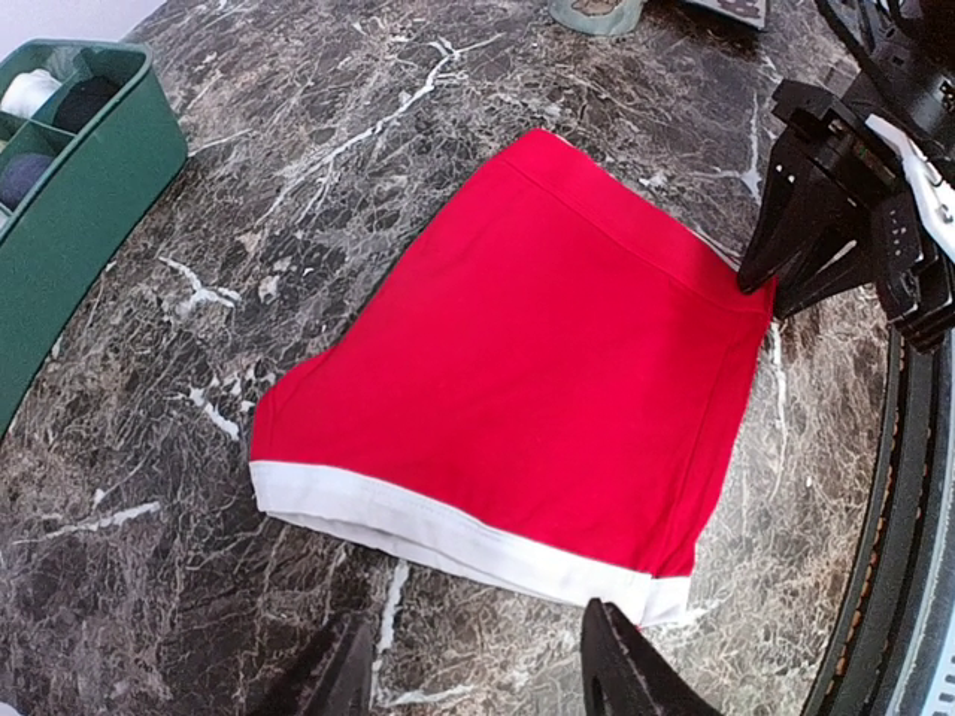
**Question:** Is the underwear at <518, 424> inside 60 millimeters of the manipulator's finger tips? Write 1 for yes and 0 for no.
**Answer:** 0

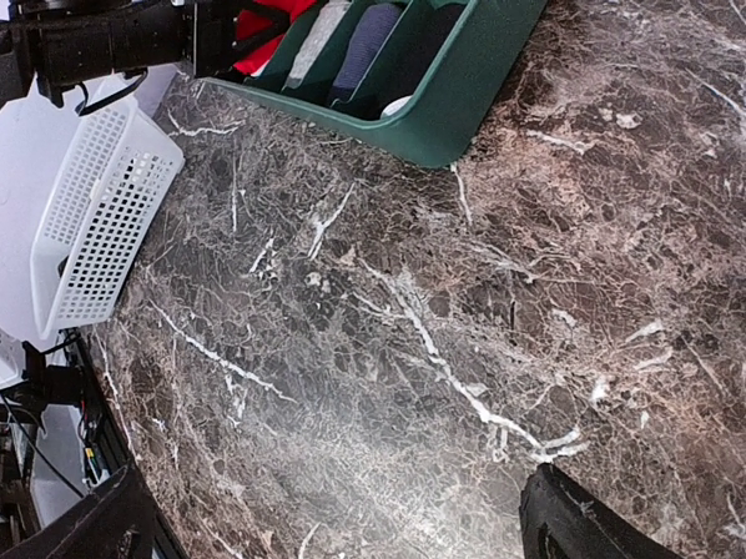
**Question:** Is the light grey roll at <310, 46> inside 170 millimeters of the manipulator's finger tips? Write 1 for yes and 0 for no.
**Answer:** 0

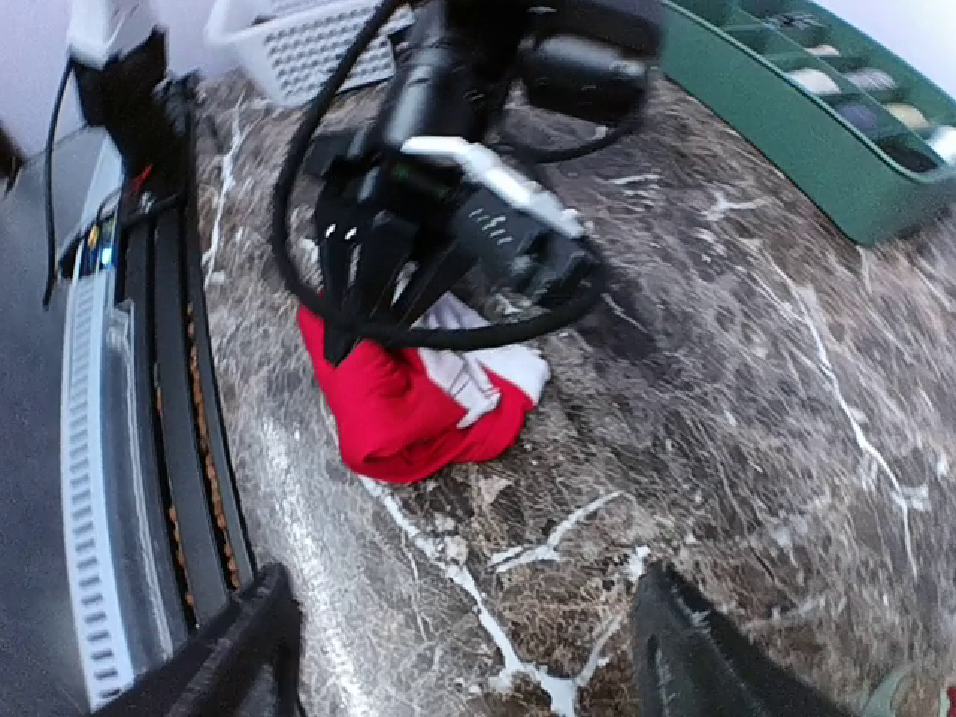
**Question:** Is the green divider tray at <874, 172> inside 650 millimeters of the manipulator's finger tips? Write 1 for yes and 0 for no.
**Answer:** 1

